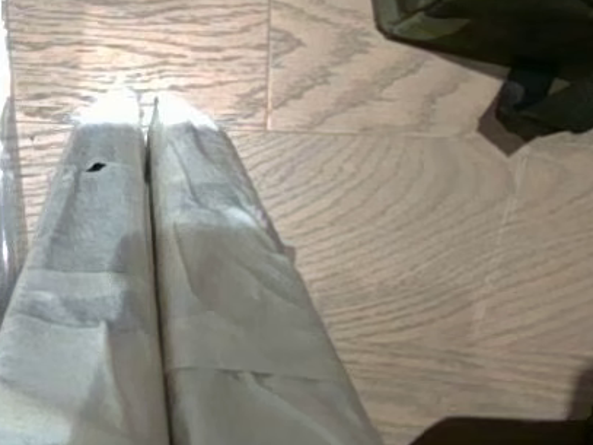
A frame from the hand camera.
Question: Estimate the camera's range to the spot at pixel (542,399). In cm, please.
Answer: Measured from the camera, the spot at pixel (542,399) is 68.4 cm away.

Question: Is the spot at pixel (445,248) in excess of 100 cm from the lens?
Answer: No.

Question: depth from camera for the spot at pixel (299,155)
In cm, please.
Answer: The scene depth at the spot at pixel (299,155) is 62.8 cm.

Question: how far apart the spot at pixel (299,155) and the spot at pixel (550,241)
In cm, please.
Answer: The straight-line distance between the spot at pixel (299,155) and the spot at pixel (550,241) is 17.4 cm.

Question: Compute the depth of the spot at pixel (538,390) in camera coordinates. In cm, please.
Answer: The distance from the camera to the spot at pixel (538,390) is 68.2 cm.

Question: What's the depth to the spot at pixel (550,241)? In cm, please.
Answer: From the lens, the spot at pixel (550,241) is about 67.5 cm away.

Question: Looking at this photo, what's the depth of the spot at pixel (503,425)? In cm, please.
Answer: From where the picture was taken, the spot at pixel (503,425) is about 68.0 cm away.

